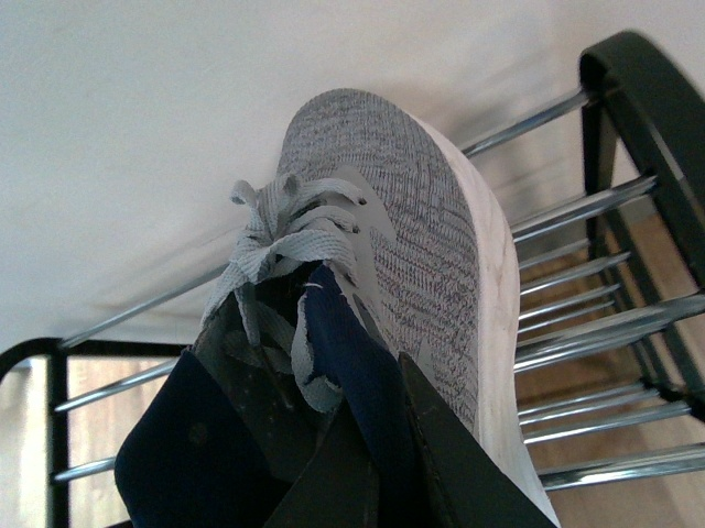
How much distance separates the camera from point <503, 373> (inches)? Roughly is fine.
5
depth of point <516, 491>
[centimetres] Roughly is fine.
6
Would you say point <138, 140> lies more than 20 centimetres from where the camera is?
Yes.
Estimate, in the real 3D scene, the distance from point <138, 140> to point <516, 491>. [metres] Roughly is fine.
0.27
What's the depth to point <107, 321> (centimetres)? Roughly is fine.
45
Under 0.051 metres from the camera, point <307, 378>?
No.
